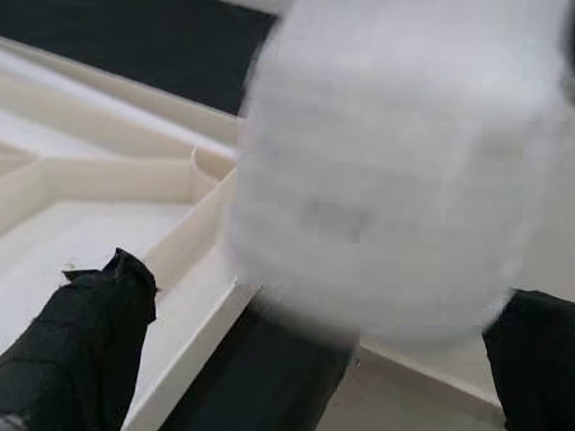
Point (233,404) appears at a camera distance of 25.7 centimeters.
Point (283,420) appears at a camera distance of 24.9 centimeters.
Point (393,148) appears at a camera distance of 7.4 centimeters.
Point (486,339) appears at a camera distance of 9.1 centimeters.
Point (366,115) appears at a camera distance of 7.4 centimeters.
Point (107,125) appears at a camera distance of 38.6 centimeters.
